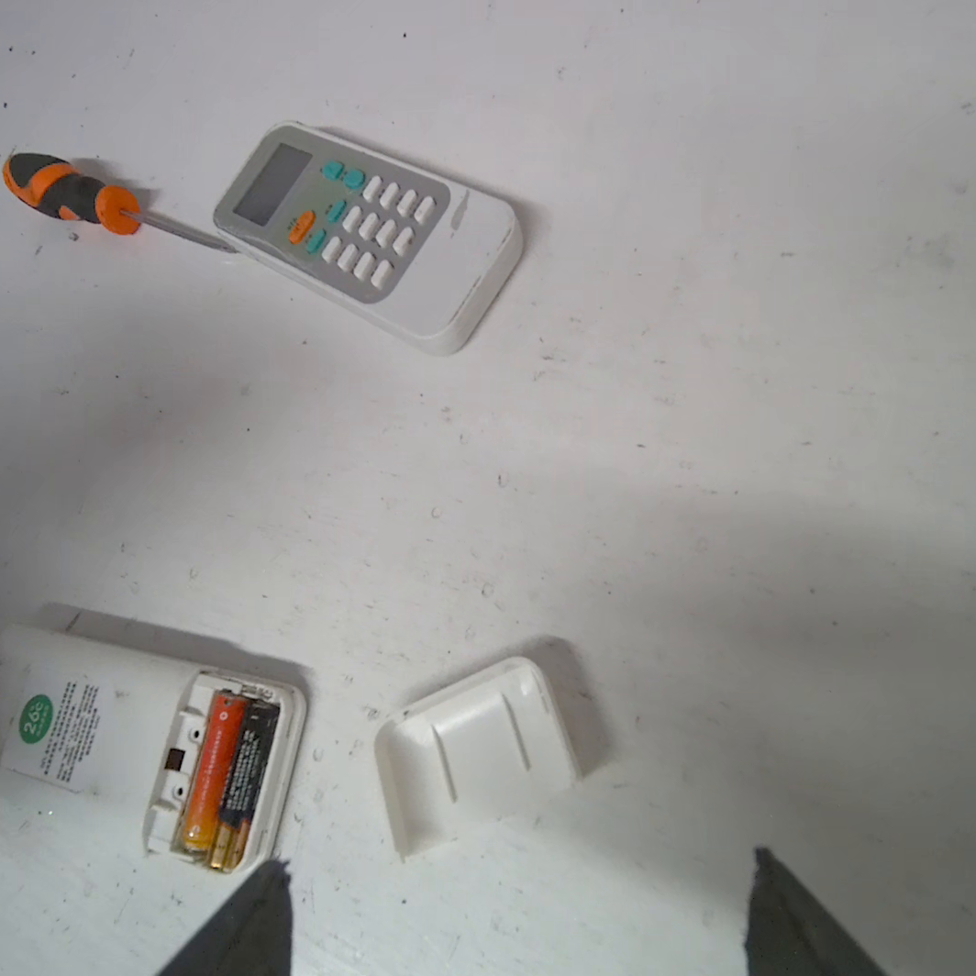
Operator: Suppose a check flags an error unless the white remote control sits right of the gripper from the camera's view. Would the check pass?
Robot: No.
Operator: Turning the photo 90 degrees so its left edge becomes the bottom, would the white remote control be below or above the gripper?
Robot: Below.
